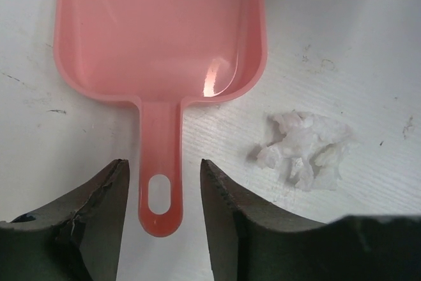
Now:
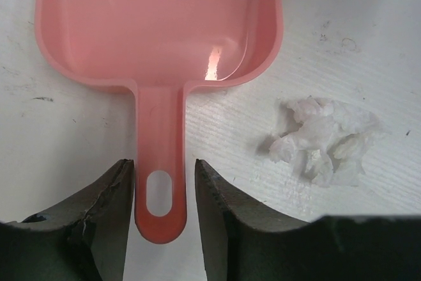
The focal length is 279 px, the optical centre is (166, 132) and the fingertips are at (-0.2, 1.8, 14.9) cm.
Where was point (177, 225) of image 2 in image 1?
[175, 221]
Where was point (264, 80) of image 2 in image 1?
[253, 95]
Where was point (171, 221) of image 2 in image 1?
[169, 218]
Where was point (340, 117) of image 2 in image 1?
[319, 129]
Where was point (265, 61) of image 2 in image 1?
[252, 79]
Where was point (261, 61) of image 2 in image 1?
[249, 79]
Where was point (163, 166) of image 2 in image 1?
[163, 171]
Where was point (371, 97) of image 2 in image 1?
[348, 111]
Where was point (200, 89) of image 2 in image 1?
[196, 104]
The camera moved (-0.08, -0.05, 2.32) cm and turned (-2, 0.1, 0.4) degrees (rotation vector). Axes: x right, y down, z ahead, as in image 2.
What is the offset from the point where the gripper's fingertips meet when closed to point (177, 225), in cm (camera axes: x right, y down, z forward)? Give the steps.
In image 1: (175, 221)
Lens distortion: small
With the camera's turn undone = (175, 221) rotated by (2, -0.1, -0.4) degrees = (175, 210)
Shift in y = 210 - 225 = -15 px
Pixels from centre = 210 - 132 = 78 px
Depth = (focal length * move down - pixels from centre * move ahead) / shift = (279 * (-0.05) - 78 * 2.32) / (-15) = (-13.95 - 180.96) / (-15) = -194.91 / (-15) = 13.0 cm
Right of the camera = (x - centre x) * depth / focal length = (177 - 166) * 13.0 / 279 = 0.5 cm
Down from the camera = (y - centre y) * depth / focal length = (225 - 132) * 13.0 / 279 = 4.3 cm
Offset = (right, down, depth) - fingertips = (0.5, 4.3, 13.0) - (-0.2, 1.8, 14.9) = (0.7, 2.5, -1.9) cm
Would closing now pinch that exact spot? maybe
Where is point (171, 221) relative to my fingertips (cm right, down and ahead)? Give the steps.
In image 1: (169, 218)
Lens distortion: small
With the camera's turn undone = (169, 218) rotated by (2, -0.1, -0.4) degrees = (169, 207)
Shift in y = 207 - 221 = -14 px
Pixels from centre = 207 - 132 = 75 px
Depth = (focal length * move down - pixels from centre * move ahead) / shift = (279 * (-0.05) - 75 * 2.32) / (-14) = (-13.95 - 174) / (-14) = -187.95 / (-14) = 13.4 cm
Right of the camera = (x - centre x) * depth / focal length = (171 - 166) * 13.4 / 279 = 0.2 cm
Down from the camera = (y - centre y) * depth / focal length = (221 - 132) * 13.4 / 279 = 4.3 cm
Offset = (right, down, depth) - fingertips = (0.2, 4.3, 13.4) - (-0.2, 1.8, 14.9) = (0.4, 2.5, -1.5) cm
Would closing now pinch that exact spot? maybe
